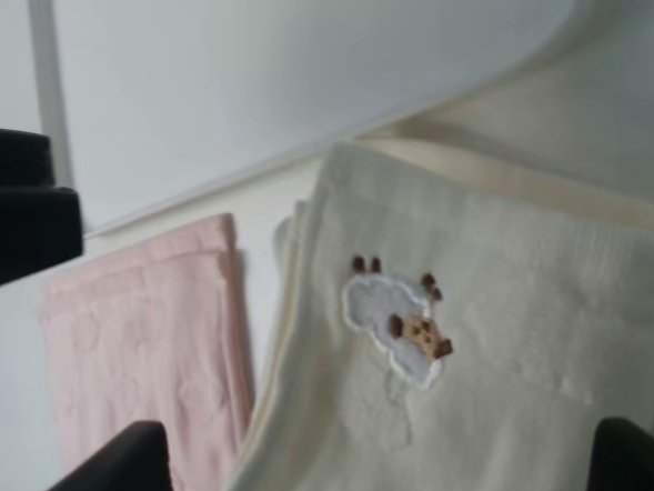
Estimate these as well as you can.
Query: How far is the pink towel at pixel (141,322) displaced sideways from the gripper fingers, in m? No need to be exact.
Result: 0.13 m to the left, more or less.
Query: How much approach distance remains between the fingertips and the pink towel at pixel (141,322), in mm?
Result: Still 257 mm.
